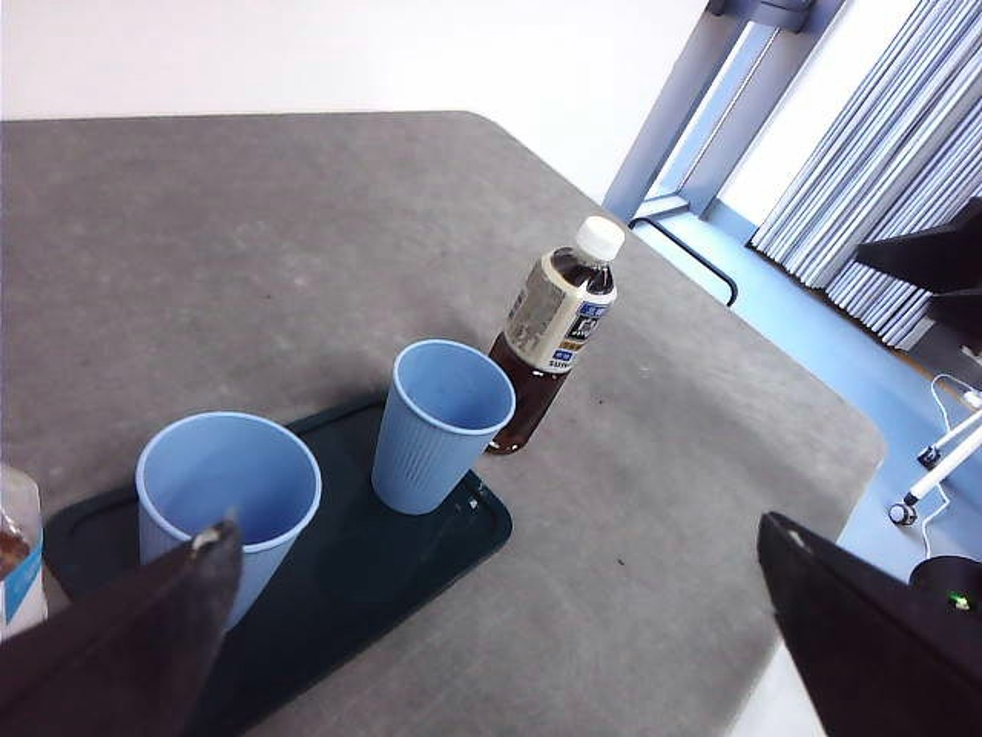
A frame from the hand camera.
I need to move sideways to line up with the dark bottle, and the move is 3.6 cm right.
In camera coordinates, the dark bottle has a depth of 51.2 cm.
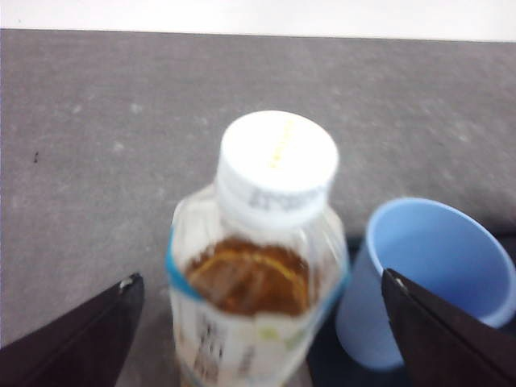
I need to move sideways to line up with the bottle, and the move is 0.3 cm left.
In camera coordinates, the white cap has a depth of 10.3 cm.
